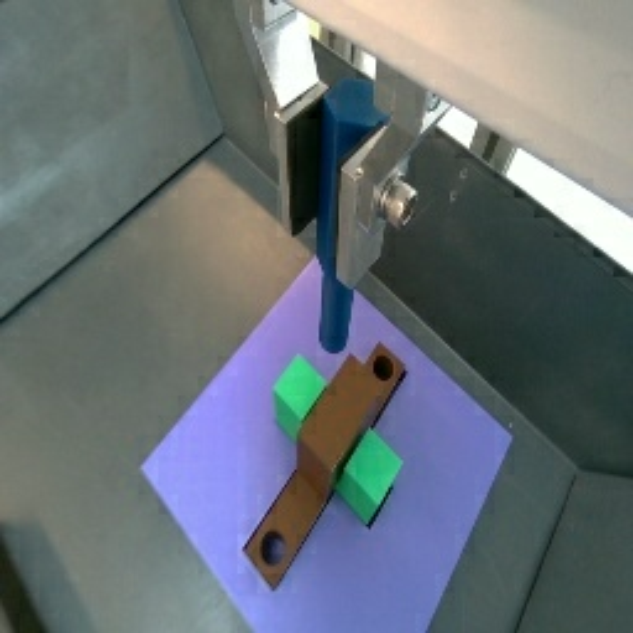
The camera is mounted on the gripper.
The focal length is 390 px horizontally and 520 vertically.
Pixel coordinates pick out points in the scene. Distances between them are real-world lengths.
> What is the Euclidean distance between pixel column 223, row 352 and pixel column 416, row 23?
0.381 m
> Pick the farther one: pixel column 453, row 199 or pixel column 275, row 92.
pixel column 453, row 199
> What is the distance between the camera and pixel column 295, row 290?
0.396 m
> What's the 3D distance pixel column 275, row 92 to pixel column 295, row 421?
0.211 m
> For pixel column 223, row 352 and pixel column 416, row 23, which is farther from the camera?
pixel column 223, row 352
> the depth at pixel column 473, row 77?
0.064 m
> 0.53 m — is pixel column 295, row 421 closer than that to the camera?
yes
